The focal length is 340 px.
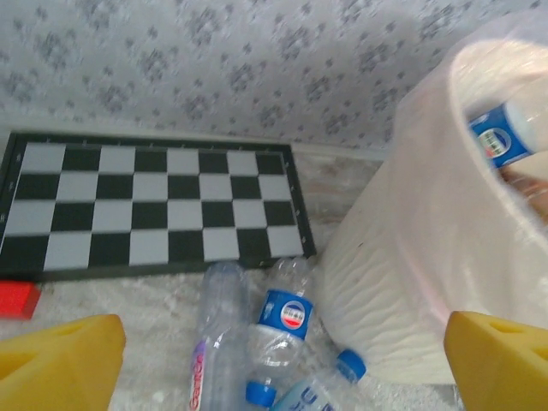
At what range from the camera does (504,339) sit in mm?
71

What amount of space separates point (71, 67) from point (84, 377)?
0.470m

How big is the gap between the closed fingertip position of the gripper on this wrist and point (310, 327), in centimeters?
34.2

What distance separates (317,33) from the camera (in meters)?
0.427

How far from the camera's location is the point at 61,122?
48.6cm

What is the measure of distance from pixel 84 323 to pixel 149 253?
301 millimetres

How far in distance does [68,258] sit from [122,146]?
15.7cm

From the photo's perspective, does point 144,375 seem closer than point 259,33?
Yes

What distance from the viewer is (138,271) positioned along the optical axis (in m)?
0.369

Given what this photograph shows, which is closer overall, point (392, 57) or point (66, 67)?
point (66, 67)

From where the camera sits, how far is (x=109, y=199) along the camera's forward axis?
388 mm

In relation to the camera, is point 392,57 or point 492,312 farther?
point 392,57

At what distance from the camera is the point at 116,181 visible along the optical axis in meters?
0.402

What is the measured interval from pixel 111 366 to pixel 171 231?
311 millimetres

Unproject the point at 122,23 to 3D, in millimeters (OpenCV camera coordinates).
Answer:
(-183, -213, 388)

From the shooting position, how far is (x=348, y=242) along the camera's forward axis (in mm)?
347

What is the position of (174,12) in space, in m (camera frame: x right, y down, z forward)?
(-0.120, -0.224, 0.385)

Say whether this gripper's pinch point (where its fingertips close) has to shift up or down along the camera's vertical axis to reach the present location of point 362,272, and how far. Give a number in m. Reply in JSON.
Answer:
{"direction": "down", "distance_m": 0.027}

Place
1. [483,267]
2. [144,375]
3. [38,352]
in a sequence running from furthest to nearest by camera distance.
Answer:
[144,375] → [483,267] → [38,352]

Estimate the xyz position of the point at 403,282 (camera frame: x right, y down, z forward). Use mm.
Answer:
(95, 57, 252)

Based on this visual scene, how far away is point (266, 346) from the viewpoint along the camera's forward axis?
0.348 m

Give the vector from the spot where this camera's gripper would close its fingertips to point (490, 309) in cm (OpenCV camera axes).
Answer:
(12.1, 2.5, 9.8)

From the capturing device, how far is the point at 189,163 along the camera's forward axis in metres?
0.443

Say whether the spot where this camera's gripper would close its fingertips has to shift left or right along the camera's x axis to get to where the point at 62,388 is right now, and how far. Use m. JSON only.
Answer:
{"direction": "left", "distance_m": 0.046}

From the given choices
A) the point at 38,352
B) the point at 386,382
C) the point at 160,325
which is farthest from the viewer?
the point at 386,382

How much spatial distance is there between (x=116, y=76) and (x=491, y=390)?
505 mm

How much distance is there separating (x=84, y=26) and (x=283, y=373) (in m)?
0.449
